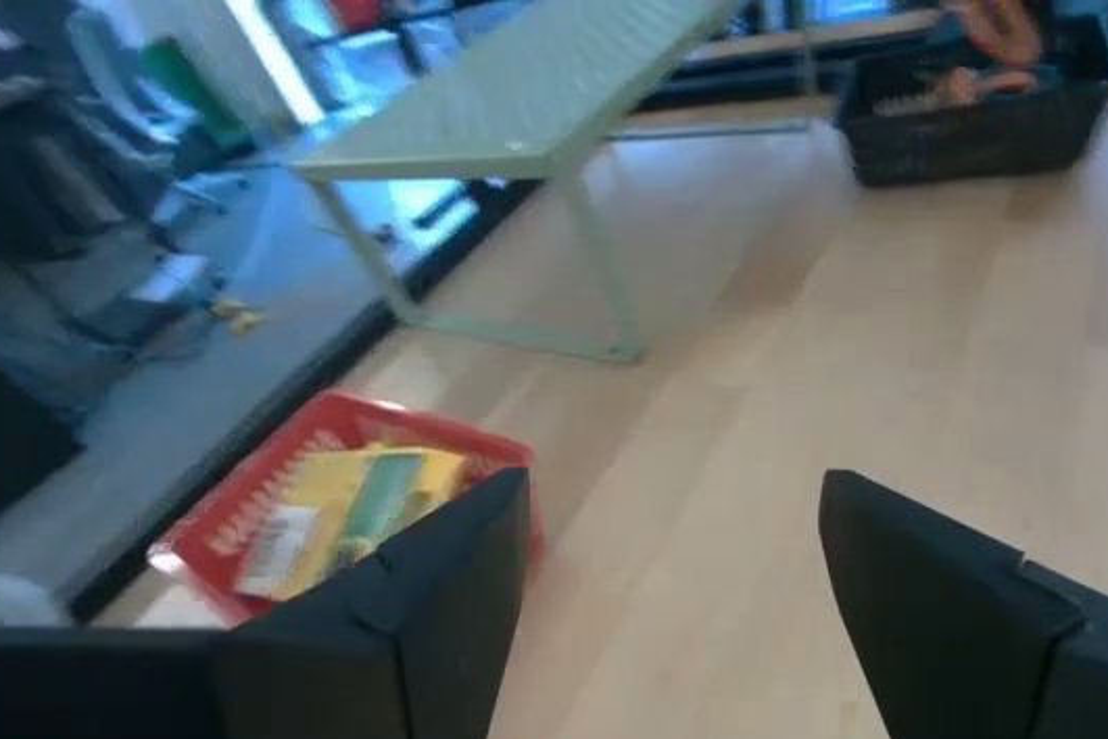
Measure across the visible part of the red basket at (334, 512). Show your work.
Actual size: about 14.4 cm
Edges: (167, 573), (444, 420)
Size in the image = sqrt((444 - 167)^2 + (573 - 420)^2) = 316 px
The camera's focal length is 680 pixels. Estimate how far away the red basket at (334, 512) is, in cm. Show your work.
Distance = focal length * actual size / size in the image = 680 * 14.4 / 316 = 31.0 cm
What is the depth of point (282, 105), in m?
4.073
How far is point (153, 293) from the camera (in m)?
3.083
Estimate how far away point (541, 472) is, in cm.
35.1
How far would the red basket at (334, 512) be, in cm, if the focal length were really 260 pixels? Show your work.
Distance = focal length * actual size / size in the image = 260 * 14.4 / 316 = 11.8 cm
